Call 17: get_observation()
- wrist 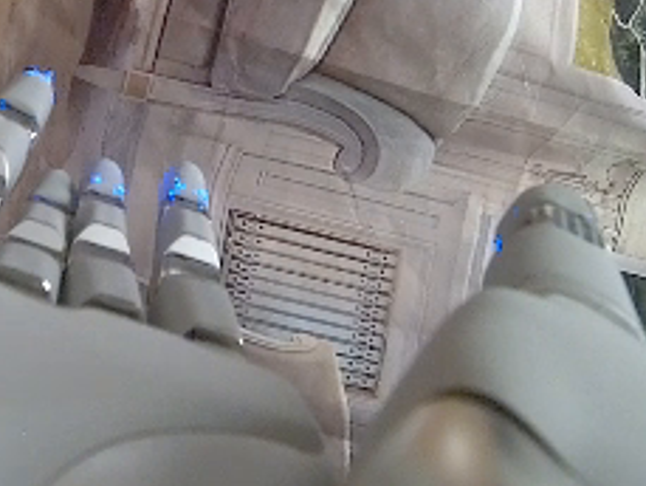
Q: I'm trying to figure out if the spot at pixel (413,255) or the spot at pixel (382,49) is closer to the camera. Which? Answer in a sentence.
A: Comparing how far the spot at pixel (413,255) and the spot at pixel (382,49) are from the camera, the nearer is the spot at pixel (382,49).
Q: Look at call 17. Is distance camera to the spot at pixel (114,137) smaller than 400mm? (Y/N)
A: N
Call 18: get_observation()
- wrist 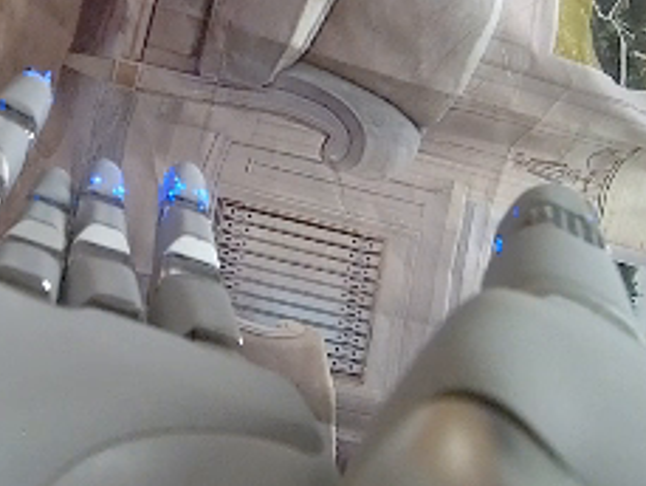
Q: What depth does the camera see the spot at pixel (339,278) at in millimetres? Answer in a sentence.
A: The distance from the camera to the spot at pixel (339,278) comes out to 701mm.
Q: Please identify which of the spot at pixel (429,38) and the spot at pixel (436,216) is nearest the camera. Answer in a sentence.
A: Depth-wise, of the spot at pixel (429,38) and the spot at pixel (436,216), the nearer is the spot at pixel (429,38).
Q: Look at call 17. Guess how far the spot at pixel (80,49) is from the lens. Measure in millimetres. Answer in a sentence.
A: From the look of it, the spot at pixel (80,49) is 536mm from the camera.
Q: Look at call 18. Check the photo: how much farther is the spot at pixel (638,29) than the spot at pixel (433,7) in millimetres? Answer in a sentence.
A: Along the optical axis, the spot at pixel (638,29) lies beyond the spot at pixel (433,7) by 182mm.
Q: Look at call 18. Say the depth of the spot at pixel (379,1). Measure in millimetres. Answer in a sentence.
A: The depth of the spot at pixel (379,1) is 595mm.
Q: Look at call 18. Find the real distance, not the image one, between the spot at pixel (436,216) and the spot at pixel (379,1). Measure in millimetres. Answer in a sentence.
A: The straight-line distance between the spot at pixel (436,216) and the spot at pixel (379,1) is 233mm.
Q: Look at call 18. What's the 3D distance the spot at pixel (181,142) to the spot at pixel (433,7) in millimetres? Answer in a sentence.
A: A straight line from the spot at pixel (181,142) to the spot at pixel (433,7) would be 265mm long.
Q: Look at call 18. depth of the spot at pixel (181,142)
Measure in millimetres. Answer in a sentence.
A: Measured from the camera, the spot at pixel (181,142) is 615mm away.
